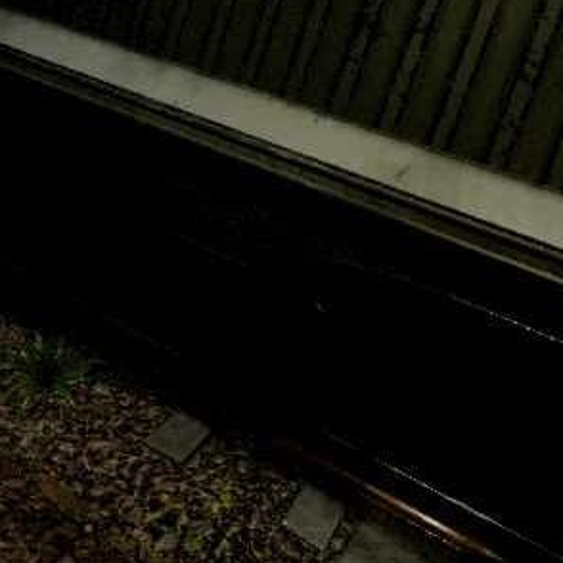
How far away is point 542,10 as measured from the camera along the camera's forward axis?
263cm

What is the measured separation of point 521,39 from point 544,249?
3.30ft

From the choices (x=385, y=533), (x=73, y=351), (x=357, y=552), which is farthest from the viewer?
(x=73, y=351)

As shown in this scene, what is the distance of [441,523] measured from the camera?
3093 mm

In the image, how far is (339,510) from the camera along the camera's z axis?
3.03 m

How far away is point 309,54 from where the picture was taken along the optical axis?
123 inches

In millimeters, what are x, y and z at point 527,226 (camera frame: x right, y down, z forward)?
(1082, -256, 2641)

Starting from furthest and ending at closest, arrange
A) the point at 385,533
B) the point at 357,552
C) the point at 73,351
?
the point at 73,351, the point at 385,533, the point at 357,552

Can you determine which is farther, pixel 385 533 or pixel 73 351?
pixel 73 351

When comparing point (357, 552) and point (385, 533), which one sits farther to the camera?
point (385, 533)

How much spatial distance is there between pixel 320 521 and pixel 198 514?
1.81 feet

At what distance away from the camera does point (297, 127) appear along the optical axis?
307 centimetres

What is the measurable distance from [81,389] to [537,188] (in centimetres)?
252

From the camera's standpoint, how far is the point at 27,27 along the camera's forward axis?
3748 millimetres

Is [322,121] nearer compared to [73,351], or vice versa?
[322,121]

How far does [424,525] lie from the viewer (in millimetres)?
3093

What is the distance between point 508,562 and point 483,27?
2.48 meters

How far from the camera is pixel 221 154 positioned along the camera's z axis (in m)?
3.15

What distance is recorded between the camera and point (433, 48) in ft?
9.46

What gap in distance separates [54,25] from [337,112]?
6.49ft

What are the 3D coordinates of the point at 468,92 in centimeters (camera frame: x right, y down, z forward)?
(90, -92, 282)

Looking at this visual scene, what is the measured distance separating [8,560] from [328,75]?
248 cm

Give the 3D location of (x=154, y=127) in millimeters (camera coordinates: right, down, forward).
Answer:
(-695, -866, 3297)
